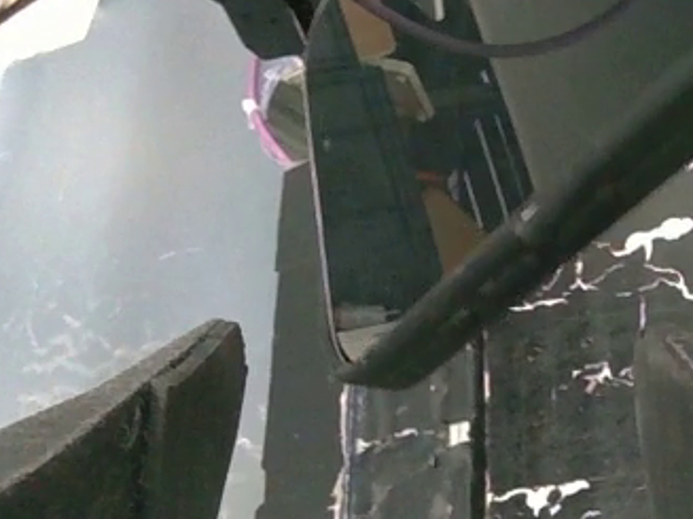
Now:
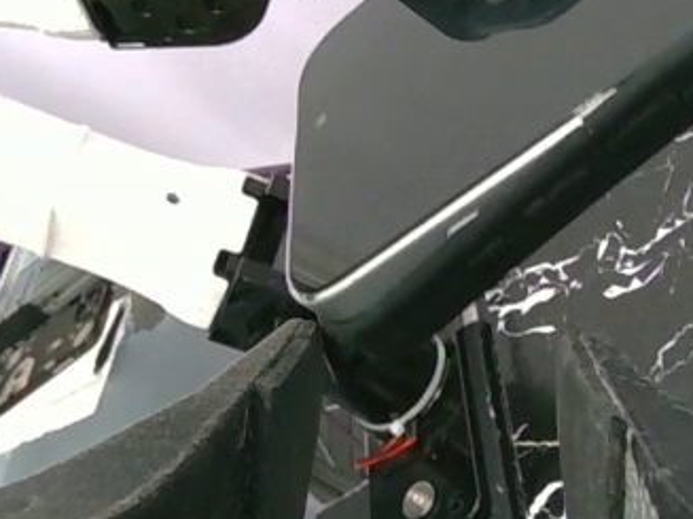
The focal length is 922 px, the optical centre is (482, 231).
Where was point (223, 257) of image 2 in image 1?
out of view
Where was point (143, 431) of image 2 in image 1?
on the gripper
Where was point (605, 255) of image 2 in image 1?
out of view
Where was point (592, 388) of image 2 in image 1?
on the gripper
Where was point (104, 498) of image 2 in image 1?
on the gripper
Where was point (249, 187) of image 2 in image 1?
out of view
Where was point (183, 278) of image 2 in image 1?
out of view
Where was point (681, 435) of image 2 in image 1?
on the gripper
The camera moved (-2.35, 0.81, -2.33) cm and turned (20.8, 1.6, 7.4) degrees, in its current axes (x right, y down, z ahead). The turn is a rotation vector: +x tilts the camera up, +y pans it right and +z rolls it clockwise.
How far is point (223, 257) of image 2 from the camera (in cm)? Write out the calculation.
In image 1: out of view, so can't triangulate
Estimated depth ~ 41.6 cm
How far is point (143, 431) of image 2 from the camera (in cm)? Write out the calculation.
In image 1: it moves with the camera, so can't triangulate
Estimated depth ~ 9.6 cm
